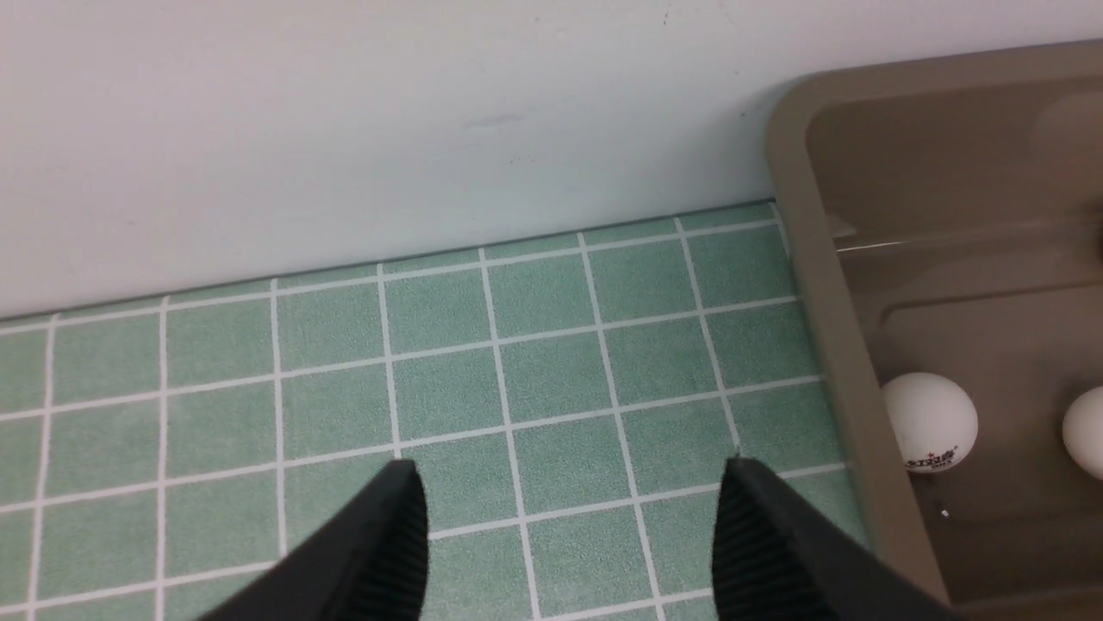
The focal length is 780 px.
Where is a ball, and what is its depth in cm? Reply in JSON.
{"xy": [932, 412], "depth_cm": 30.9}
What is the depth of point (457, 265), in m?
0.37
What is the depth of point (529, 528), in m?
0.32
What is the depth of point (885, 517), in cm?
23.9
